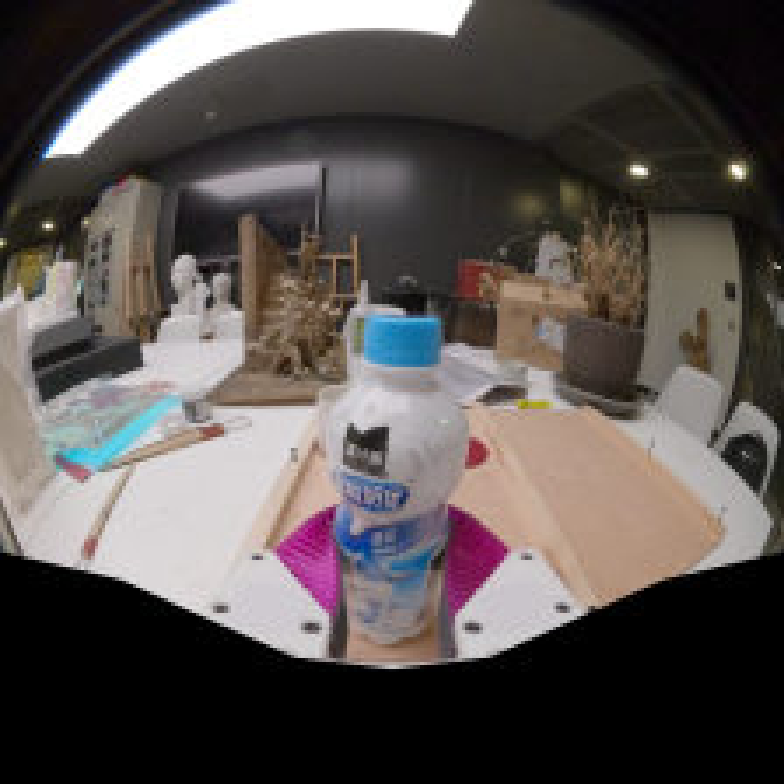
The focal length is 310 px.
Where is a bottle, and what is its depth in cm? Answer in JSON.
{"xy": [400, 474], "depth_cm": 9.0}
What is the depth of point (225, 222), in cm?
210.3
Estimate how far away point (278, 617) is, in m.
0.061
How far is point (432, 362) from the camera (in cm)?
9.7
